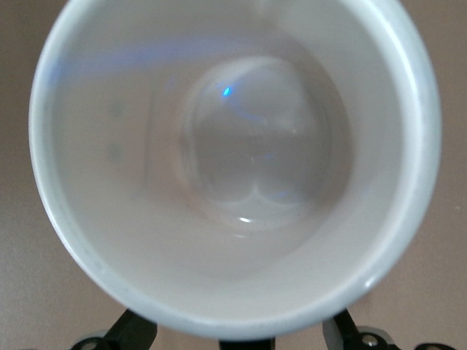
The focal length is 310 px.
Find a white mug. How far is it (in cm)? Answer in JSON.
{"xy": [235, 144], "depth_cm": 15.6}
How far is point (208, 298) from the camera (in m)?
0.08
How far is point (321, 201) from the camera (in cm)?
15.6
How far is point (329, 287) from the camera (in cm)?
7.6
